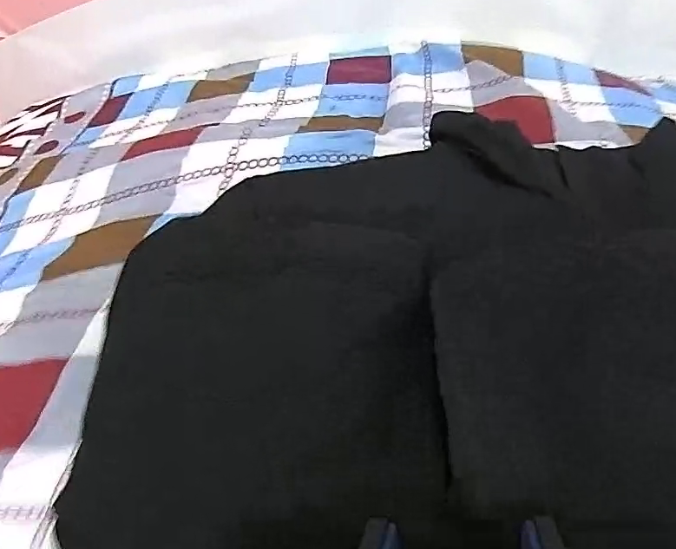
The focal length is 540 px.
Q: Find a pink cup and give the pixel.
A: I can't answer that: there isn't a pink cup in the photo.
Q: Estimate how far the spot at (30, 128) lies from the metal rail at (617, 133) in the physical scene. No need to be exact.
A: This photo doesn't show any metal rail.
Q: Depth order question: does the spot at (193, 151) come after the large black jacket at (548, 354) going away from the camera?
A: yes
